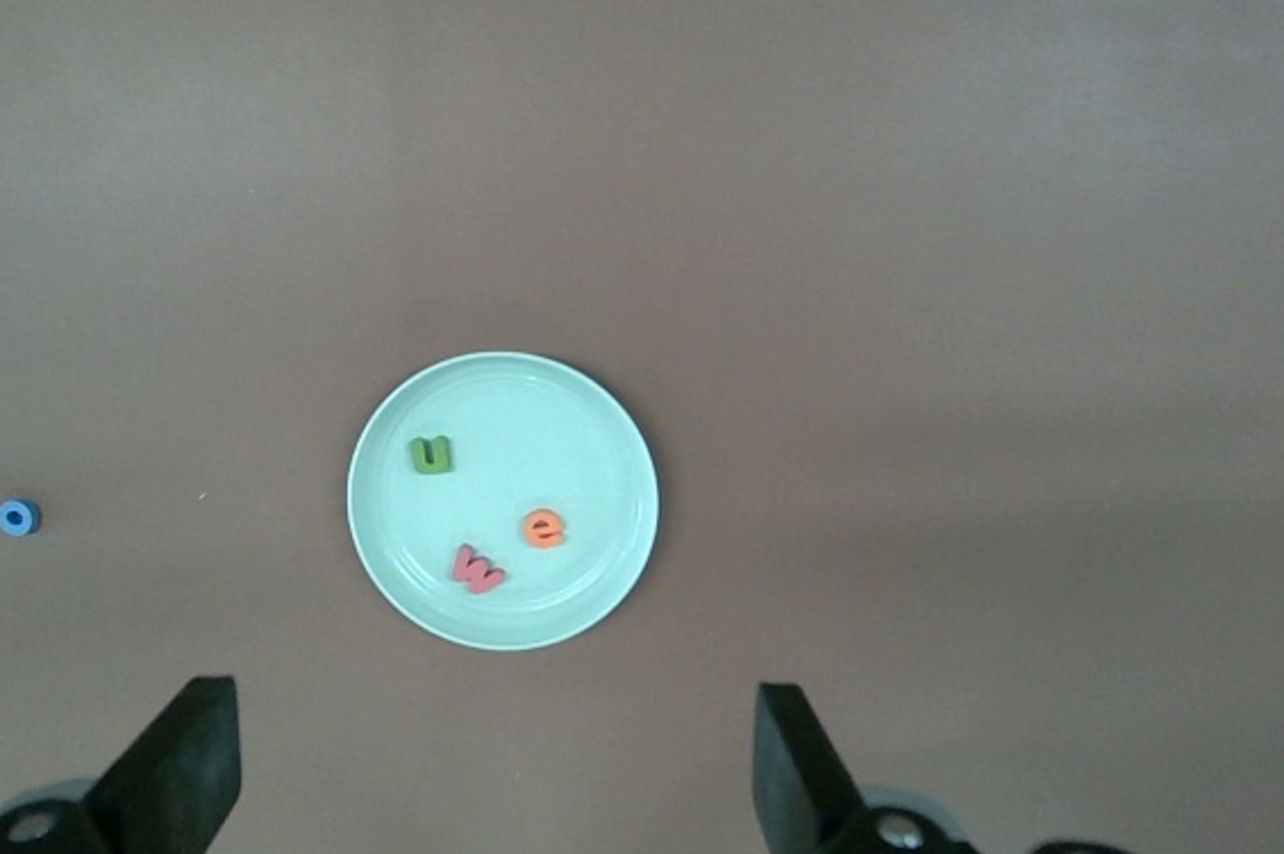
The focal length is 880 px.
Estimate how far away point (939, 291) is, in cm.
54.5
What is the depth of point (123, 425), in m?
0.59
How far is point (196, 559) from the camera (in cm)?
60.6
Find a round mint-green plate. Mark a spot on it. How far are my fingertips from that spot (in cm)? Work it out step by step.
Where the fingertips would meet: at (504, 702), depth ≈ 16.4 cm
Round mint-green plate: at (539, 437), depth ≈ 57.0 cm
Forward = object depth − fingertip depth = 57.0 − 16.4 = 40.6 cm
Right of the fingertips ≈ -0.4 cm
Down from the fingertips ≈ -2.5 cm
Total distance = √(forward² + right² + down²) = √(40.6² + (-0.4)² + (-2.5)²) = 40.7 cm
